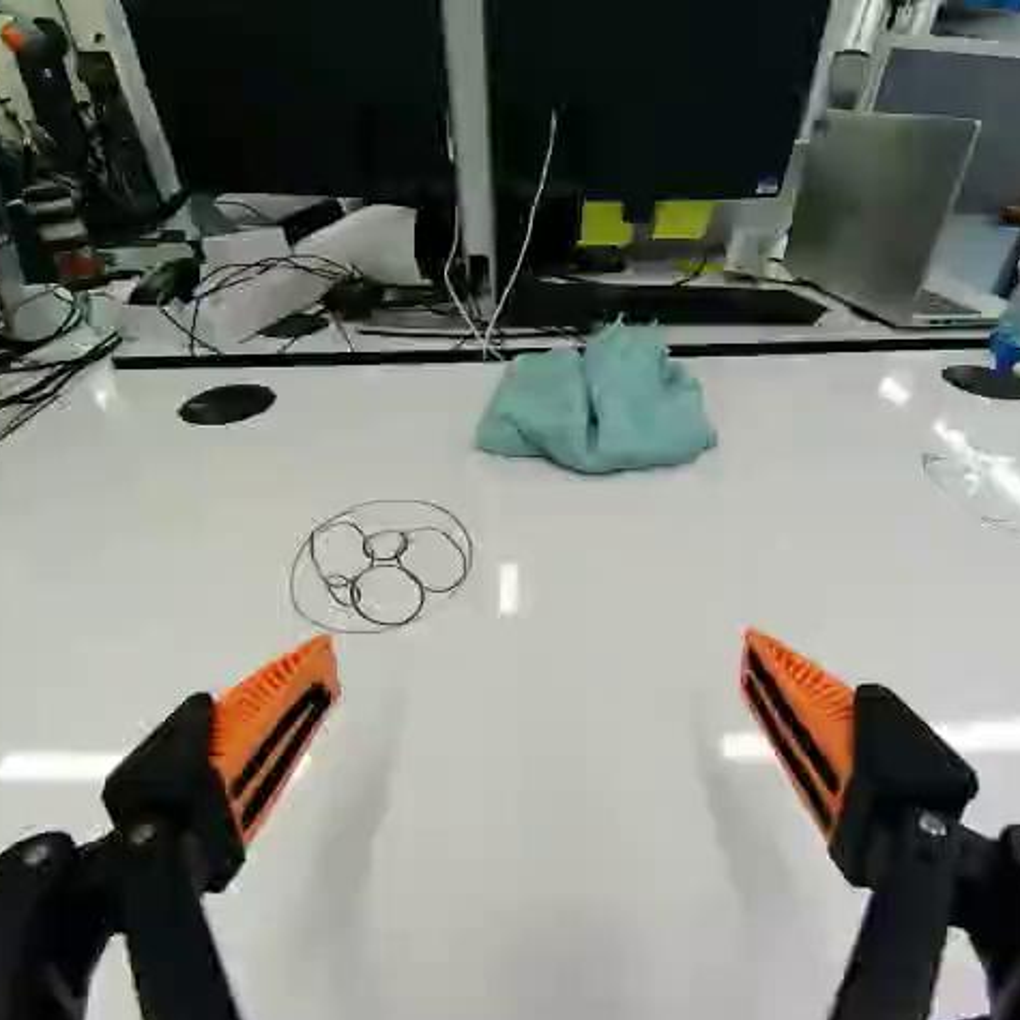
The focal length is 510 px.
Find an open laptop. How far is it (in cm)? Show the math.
Position in the image: (883, 205)
Opposite edges: (886, 114), (886, 323)
Apparent size = 323 - 114 = 209 px
True size: about 24.9 cm
Distance = focal length * true size / apparent size = 510 * 24.9 / 209 = 60.8 cm
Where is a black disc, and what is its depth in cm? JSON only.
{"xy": [224, 402], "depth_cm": 51.3}
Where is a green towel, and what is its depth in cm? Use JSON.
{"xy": [600, 402], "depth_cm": 45.9}
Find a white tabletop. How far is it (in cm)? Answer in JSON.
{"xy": [540, 881], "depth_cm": 19.9}
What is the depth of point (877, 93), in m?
1.96
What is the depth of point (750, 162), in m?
0.64
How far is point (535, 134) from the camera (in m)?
0.60
